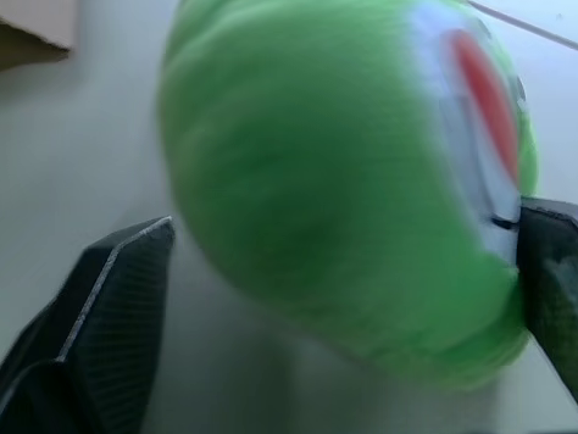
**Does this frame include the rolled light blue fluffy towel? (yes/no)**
no

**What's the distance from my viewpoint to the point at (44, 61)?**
12.0 cm from the camera.

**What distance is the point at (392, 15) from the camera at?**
The camera is 7.4 cm from the point at (392, 15).

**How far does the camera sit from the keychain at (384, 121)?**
There isn't a keychain in this view.

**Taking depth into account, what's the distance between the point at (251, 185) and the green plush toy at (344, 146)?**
Just about 1.5 cm.

